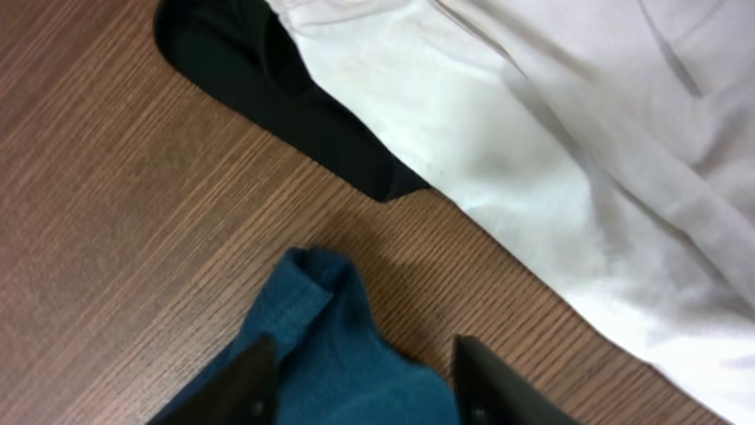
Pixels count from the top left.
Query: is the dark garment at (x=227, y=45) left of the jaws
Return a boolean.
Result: True
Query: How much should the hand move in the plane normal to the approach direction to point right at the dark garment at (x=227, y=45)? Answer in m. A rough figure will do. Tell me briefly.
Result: Move 0.06 meters to the left and 0.07 meters up.
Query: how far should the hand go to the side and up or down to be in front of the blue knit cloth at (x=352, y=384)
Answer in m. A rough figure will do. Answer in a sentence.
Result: 0.01 meters to the left and 0.06 meters down should do it.
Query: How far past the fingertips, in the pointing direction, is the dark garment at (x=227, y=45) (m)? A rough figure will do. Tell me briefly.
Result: Close to 0.10 meters.
